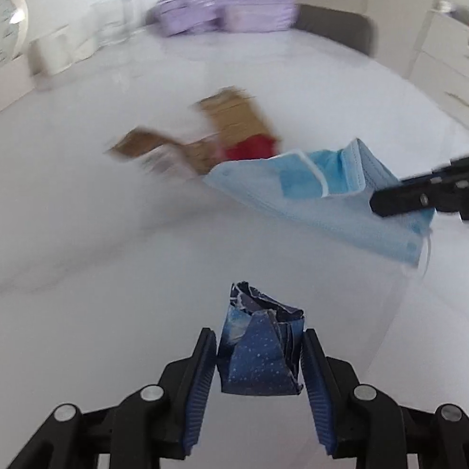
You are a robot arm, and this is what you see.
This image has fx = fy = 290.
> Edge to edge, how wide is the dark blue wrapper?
Approx. 3.1cm
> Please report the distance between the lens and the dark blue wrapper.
Approx. 10.1cm
